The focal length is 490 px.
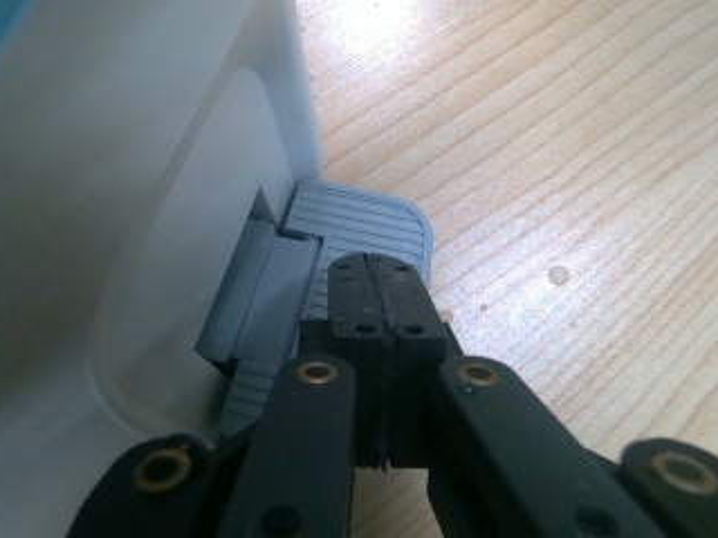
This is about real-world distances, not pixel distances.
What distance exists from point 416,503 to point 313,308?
0.166 ft

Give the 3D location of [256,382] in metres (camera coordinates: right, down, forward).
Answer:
(-0.020, 0.022, 0.094)

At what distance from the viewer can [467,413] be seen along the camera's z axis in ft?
0.202

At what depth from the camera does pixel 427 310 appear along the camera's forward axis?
0.084 metres

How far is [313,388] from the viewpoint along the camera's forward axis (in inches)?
2.51

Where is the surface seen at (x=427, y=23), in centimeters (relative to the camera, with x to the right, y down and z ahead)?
(2.5, -9.1, 18.2)

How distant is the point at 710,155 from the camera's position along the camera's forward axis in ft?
0.474

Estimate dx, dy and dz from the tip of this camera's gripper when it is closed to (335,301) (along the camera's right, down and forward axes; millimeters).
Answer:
(-4, -2, -28)

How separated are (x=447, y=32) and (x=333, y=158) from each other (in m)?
0.067

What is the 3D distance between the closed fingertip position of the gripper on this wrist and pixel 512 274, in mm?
46

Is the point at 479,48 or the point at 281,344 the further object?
the point at 479,48

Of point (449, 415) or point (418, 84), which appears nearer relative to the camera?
point (449, 415)

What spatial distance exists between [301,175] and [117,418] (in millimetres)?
87

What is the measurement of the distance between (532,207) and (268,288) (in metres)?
0.079

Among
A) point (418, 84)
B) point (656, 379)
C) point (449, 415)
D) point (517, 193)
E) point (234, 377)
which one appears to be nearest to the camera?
point (449, 415)

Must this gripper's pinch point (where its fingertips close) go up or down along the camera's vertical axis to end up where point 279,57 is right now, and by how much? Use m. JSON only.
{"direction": "up", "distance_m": 0.050}

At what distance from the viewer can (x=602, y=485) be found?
5.1 cm

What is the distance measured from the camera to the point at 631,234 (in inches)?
5.35

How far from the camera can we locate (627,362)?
0.397 feet

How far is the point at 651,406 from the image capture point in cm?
11.6

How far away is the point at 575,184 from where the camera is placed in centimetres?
14.4

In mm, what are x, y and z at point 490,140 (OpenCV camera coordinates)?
(40, -40, 155)

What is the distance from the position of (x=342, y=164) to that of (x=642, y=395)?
0.102m

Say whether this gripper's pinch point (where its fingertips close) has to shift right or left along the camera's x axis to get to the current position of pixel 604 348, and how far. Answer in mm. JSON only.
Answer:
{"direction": "right", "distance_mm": 59}

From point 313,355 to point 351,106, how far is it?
119mm

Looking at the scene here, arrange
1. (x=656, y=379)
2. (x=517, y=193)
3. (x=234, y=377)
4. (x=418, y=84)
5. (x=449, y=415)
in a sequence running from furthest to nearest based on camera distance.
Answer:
(x=418, y=84) > (x=517, y=193) > (x=656, y=379) > (x=234, y=377) > (x=449, y=415)
